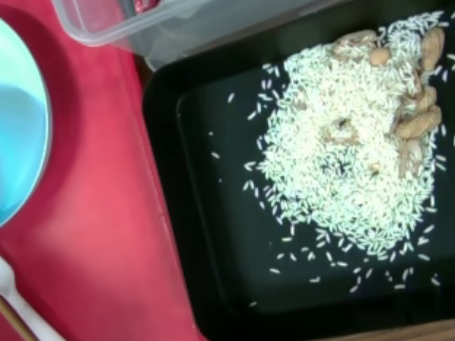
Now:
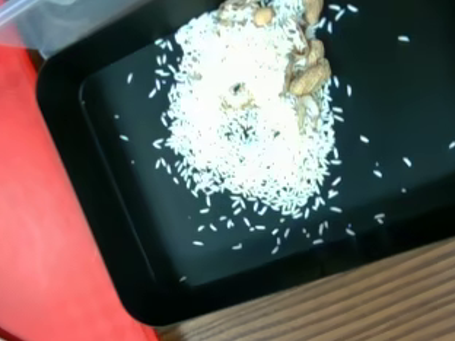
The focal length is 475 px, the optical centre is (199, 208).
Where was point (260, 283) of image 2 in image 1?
[336, 320]
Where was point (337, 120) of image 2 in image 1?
[439, 168]
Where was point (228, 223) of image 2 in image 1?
[309, 255]
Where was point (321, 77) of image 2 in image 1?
[431, 124]
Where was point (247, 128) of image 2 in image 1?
[344, 164]
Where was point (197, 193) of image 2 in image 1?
[282, 220]
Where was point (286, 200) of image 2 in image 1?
[373, 240]
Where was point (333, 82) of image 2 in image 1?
[440, 130]
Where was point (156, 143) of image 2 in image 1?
[248, 165]
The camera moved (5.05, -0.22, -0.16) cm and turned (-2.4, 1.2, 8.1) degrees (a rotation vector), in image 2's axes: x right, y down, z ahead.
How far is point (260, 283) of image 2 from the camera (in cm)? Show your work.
In image 1: (336, 320)
Lens distortion: small
Corrected for the turn = (336, 320) rotated by (2.4, -1.2, -8.1) degrees = (337, 279)
Disparity in x = 337 - 260 = 77 px
Pixels from centre = 337 - 199 = 138 px
Depth = (focal length * move right - pixels from centre * move ahead) / disparity = (475 * 5.05 - 138 * (-0.16)) / 77 = (2398.75 - (-22.08)) / 77 = 2420.83 / 77 = 31.4 cm
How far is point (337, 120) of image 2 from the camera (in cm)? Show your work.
In image 1: (439, 168)
Lens distortion: small
Corrected for the turn = (439, 168) rotated by (2.4, -1.2, -8.1) degrees = (419, 116)
Disparity in x = 419 - 337 = 82 px
Pixels from centre = 419 - 199 = 220 px
Depth = (focal length * move right - pixels from centre * move ahead) / disparity = (475 * 5.05 - 220 * (-0.16)) / 82 = (2398.75 - (-35.2)) / 82 = 2433.95 / 82 = 29.7 cm
